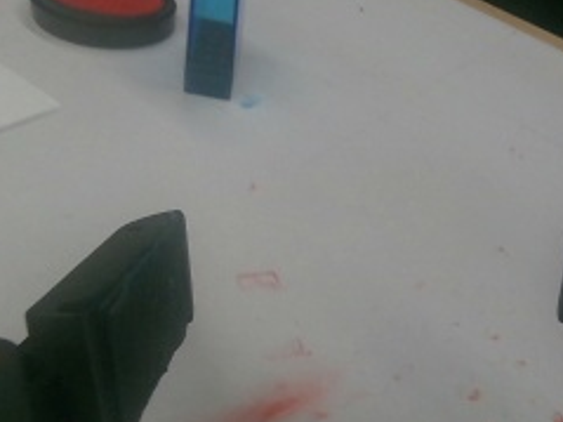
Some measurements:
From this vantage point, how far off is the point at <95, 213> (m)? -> 0.178
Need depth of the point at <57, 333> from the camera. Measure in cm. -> 6.6
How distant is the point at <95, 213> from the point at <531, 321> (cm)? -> 15.5
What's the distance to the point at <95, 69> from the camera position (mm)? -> 243
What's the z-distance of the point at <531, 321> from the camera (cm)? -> 17.3
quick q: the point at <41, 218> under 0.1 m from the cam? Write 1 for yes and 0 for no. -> 0
